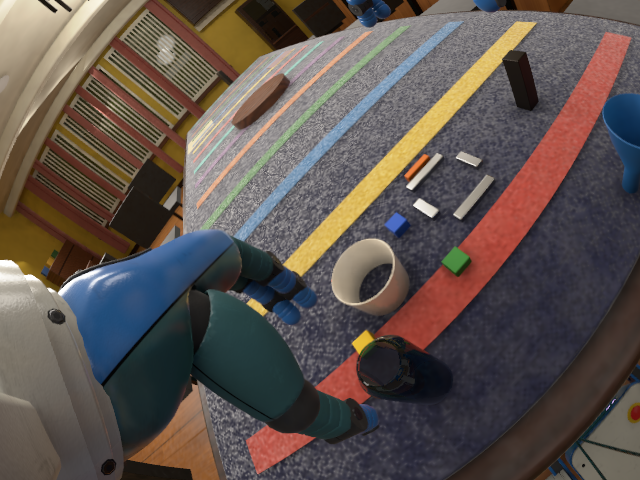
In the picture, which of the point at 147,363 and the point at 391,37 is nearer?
the point at 147,363

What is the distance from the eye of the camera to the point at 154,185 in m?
3.363

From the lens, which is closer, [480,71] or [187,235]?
[187,235]

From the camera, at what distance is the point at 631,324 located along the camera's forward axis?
7.57 inches

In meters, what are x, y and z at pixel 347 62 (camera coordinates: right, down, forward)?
(0.114, -0.736, 1.078)

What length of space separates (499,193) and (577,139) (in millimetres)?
171

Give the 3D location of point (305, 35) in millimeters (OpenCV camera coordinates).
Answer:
(-255, -3590, 4357)

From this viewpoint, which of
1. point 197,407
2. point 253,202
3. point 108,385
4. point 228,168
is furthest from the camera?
point 197,407

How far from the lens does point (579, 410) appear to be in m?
0.194

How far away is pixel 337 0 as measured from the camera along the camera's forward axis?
11.185 ft

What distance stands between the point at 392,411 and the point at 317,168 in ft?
1.949

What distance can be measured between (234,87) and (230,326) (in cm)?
336.5

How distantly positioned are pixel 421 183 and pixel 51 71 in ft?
13.734

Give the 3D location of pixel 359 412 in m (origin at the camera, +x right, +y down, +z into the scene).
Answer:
(0.017, 0.075, 0.114)

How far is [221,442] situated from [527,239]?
63.2 cm

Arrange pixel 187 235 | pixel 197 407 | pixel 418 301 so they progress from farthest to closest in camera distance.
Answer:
1. pixel 197 407
2. pixel 418 301
3. pixel 187 235

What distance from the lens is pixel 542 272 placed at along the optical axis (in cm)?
29.4

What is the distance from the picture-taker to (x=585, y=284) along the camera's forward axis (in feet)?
0.813

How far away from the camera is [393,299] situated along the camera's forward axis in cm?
39.0

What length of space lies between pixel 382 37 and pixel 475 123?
82.2 centimetres

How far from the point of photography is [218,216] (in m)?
1.015

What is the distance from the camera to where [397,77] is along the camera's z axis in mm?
748
